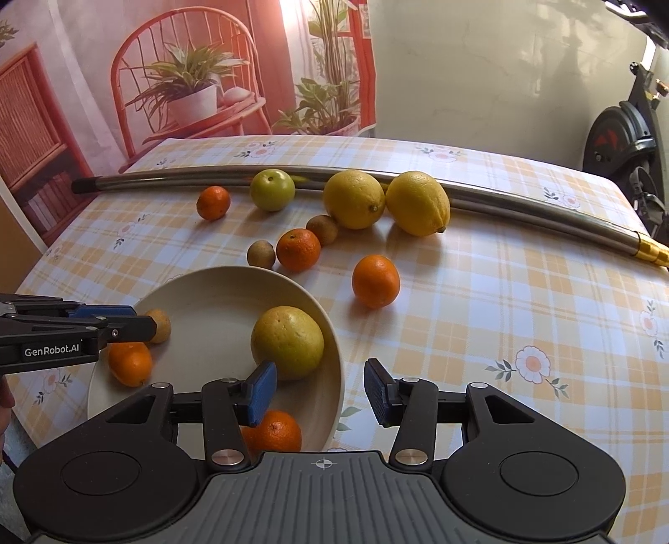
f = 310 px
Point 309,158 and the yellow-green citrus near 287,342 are 12.4 inches apart.
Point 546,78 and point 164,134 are 56.3 inches apart.
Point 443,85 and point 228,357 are 52.9 inches apart.
